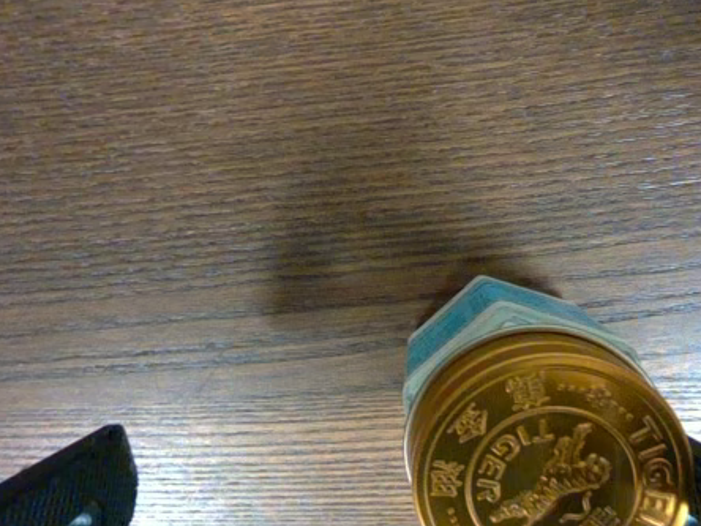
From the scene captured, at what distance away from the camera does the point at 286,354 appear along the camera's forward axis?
0.420 feet

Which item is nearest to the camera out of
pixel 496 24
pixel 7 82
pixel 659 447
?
pixel 659 447

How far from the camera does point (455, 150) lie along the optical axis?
11.6 centimetres

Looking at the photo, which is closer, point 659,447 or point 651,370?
point 659,447

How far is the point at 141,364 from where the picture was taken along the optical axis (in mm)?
134

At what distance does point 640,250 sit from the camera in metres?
0.11

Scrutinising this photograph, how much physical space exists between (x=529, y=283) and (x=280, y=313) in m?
0.06

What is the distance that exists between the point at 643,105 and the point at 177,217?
0.11 m

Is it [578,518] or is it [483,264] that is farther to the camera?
[483,264]

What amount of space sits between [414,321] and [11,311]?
10.5 centimetres

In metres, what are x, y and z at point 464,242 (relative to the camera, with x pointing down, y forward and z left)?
(-0.005, 0.118, -0.027)

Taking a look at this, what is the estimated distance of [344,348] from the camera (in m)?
0.12

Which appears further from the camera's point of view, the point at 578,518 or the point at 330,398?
the point at 330,398

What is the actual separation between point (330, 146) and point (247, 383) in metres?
0.06

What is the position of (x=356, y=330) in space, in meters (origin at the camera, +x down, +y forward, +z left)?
(0.016, 0.124, -0.002)

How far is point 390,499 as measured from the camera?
0.420 ft

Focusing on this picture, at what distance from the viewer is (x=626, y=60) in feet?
0.35

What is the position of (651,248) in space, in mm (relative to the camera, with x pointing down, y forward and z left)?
(-3, 111, -68)

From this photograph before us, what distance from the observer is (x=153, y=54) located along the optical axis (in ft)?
0.41

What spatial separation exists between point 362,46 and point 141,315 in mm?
85

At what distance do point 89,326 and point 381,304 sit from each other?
0.248ft

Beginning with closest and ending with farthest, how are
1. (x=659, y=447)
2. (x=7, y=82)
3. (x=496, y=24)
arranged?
1. (x=659, y=447)
2. (x=496, y=24)
3. (x=7, y=82)

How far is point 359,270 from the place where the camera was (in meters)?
0.12
